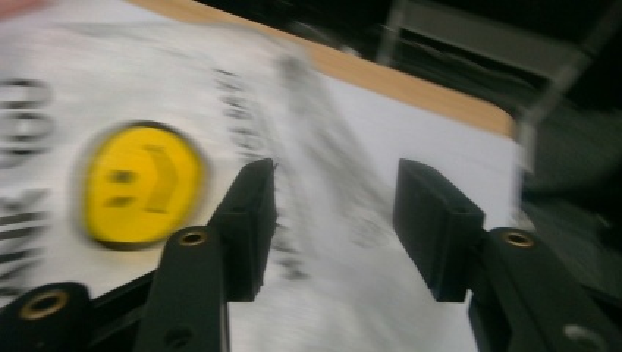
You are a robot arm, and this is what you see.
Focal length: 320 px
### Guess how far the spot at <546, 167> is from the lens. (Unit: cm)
127.5

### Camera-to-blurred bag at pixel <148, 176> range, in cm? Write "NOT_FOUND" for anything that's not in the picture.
23.7

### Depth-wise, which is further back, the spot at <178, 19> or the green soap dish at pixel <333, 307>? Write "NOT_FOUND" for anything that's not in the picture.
NOT_FOUND

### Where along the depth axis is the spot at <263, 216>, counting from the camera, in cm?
8.0

